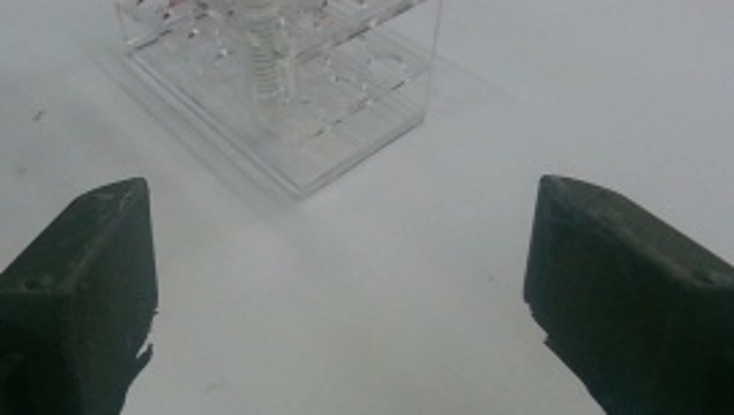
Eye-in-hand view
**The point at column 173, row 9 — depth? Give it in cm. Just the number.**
26

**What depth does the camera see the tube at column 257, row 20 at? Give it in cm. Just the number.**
23

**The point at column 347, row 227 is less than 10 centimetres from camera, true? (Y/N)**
N.

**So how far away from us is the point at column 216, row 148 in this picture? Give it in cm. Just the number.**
28

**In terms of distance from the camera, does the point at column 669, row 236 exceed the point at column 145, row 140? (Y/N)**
N.

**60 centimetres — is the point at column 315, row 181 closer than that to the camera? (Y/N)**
Y.

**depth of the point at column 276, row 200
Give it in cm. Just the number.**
26

